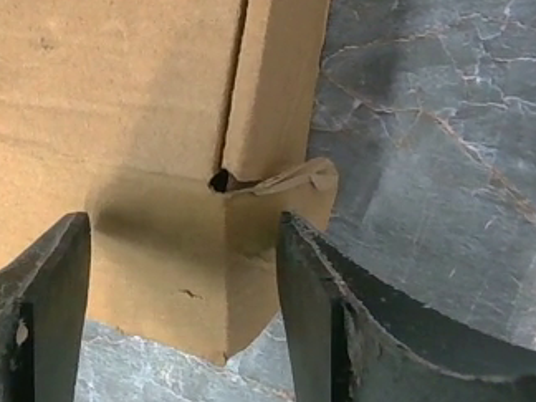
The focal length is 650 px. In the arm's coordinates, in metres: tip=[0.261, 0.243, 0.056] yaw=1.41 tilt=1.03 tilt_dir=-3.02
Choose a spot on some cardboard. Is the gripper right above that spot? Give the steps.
Cardboard: at (33, 5)
Going straight down, the gripper lands at: (180, 230)
Error right in the picture ~ -0.033 m
Error up in the picture ~ 0.055 m
Picture right, in the arm's axes = (cos(yaw), sin(yaw)) = (cos(1.41), sin(1.41)) = (0.160, 0.987)
Picture up, in the arm's axes = (-sin(yaw), cos(yaw)) = (-0.987, 0.160)
Move = error right * picture right + error up * picture up = -0.033 * (0.160, 0.987) + 0.055 * (-0.987, 0.160) = (-0.060, -0.024) m
New position = tip + move = (0.261, 0.243) + (-0.060, -0.024) = (0.201, 0.219) m
Distance to move = sqrt((-0.060)**2 + (-0.024)**2) = 0.065 m
Lined up (within 0.02 m)? 0.065 >= 0.02, so no
